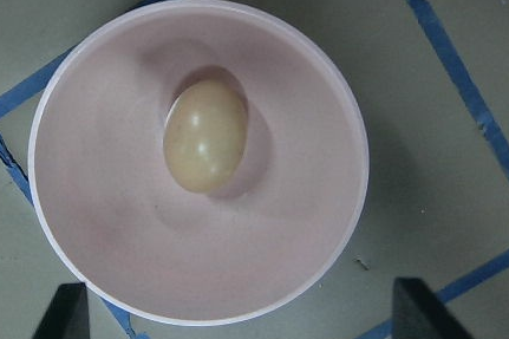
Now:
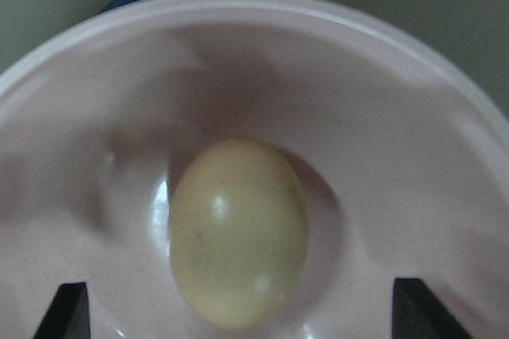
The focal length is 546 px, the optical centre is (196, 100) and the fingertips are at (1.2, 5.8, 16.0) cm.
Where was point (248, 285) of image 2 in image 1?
[206, 167]
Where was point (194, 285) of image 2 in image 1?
[175, 162]
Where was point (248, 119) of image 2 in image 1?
[222, 74]
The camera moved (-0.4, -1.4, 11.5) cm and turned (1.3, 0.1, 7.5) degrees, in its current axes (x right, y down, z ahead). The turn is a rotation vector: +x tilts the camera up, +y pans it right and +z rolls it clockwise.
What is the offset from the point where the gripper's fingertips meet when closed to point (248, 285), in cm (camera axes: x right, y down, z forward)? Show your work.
In image 1: (206, 167)
Lens distortion: small
Without the rotation = (206, 167) rotated by (-1.3, -0.1, -7.5) degrees = (215, 178)
Shift in y = 178 − 285 = -107 px
Pixels from centre = 178 − 100 = 78 px
Depth = (focal length × move down − pixels from centre × move ahead) / shift = (546 × (-1.4) − 78 × 11.5) / (-107) = (-764.4 − 897) / (-107) = -1661.4 / (-107) = 15.5 cm
Right of the camera = (x − centre x) × depth / focal length = (248 − 196) × 15.5 / 546 = 1.5 cm
Down from the camera = (y − centre y) × depth / focal length = (285 − 100) × 15.5 / 546 = 5.3 cm
From the fingertips = (right, down, depth) − fingertips = (1.5, 5.3, 15.5) − (1.2, 5.8, 16.0) = (0.3, -0.5, -0.5) cm
Between the fingers? yes
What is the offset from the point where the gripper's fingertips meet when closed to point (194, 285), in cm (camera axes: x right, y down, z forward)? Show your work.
In image 1: (175, 162)
Lens distortion: small
Without the rotation = (175, 162) rotated by (-1.3, -0.1, -7.5) degrees = (183, 177)
Shift in y = 177 − 285 = -108 px
Pixels from centre = 177 − 100 = 77 px
Depth = (focal length × move down − pixels from centre × move ahead) / shift = (546 × (-1.4) − 77 × 11.5) / (-108) = (-764.4 − 885.5) / (-108) = -1649.9 / (-108) = 15.3 cm
Right of the camera = (x − centre x) × depth / focal length = (194 − 196) × 15.3 / 546 = -0.1 cm
Down from the camera = (y − centre y) × depth / focal length = (285 − 100) × 15.3 / 546 = 5.2 cm
From the fingertips = (right, down, depth) − fingertips = (-0.1, 5.2, 15.3) − (1.2, 5.8, 16.0) = (-1.3, -0.6, -0.7) cm
Between the fingers? yes
